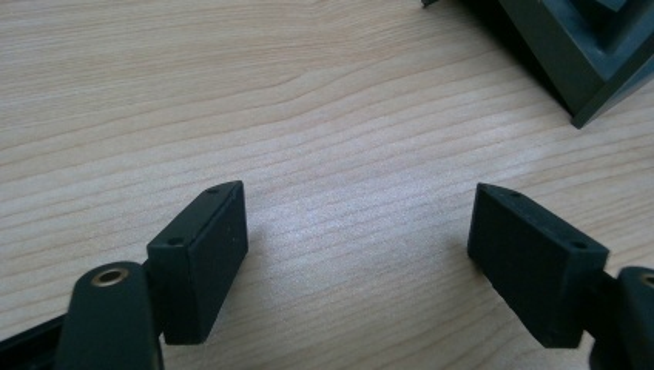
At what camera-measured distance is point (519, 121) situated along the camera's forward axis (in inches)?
5.27

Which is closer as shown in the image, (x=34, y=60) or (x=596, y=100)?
(x=596, y=100)

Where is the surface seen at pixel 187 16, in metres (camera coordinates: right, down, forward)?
(-0.068, -0.082, 0.162)

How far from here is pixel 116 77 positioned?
0.142 m

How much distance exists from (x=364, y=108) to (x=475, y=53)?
0.062m

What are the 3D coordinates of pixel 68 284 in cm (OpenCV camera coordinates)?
(-8.0, 3.1, 10.2)

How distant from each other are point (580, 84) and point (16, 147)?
0.214m

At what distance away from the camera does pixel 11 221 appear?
0.111m

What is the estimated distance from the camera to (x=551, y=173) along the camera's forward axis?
0.403 feet

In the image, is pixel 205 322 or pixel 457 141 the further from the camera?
pixel 457 141

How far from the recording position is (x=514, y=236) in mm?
75

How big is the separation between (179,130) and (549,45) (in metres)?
0.149

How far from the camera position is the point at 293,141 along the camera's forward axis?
0.128 meters

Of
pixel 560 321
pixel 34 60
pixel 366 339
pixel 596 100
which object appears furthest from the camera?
pixel 34 60

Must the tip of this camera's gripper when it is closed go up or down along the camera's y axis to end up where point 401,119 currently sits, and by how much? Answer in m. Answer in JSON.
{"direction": "up", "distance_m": 0.034}

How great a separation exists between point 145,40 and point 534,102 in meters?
0.174

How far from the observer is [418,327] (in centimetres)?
9.8

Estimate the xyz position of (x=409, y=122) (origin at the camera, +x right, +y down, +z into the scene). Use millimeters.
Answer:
(33, -25, 133)

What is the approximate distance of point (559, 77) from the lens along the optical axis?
0.133m

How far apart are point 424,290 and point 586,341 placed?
41mm

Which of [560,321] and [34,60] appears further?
[34,60]

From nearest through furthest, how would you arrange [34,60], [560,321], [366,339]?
[560,321] → [366,339] → [34,60]

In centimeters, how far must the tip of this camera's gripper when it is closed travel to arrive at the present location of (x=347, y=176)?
1.4

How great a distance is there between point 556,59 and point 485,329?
10.7 cm

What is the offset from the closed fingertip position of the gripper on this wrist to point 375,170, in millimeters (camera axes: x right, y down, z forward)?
(8, -13, 9)

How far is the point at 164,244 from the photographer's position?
6.2cm

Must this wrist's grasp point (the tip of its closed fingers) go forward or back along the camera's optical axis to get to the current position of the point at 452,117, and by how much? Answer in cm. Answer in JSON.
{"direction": "forward", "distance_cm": 2.1}
